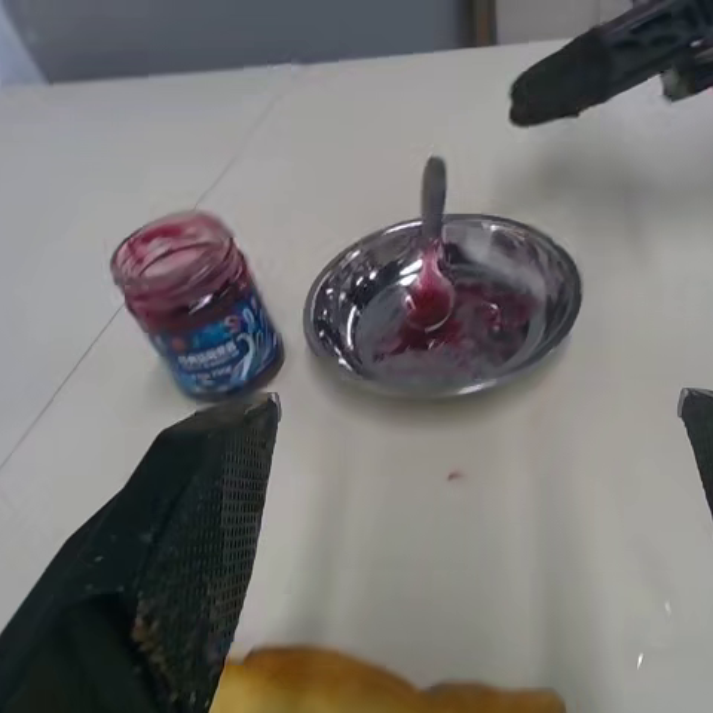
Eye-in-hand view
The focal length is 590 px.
Reading the photo left to right like a line of English text, do you come to the jar after or before the photo's centre? Return JSON.
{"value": "before"}
If this photo were rotated 180 degrees, would the jar end up right of centre? Return JSON.
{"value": "yes"}
